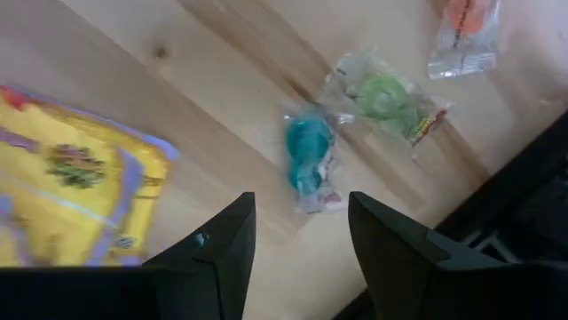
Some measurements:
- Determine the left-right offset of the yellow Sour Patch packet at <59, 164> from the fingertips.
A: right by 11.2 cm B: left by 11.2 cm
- B
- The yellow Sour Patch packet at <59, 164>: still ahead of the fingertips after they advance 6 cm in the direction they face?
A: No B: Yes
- A
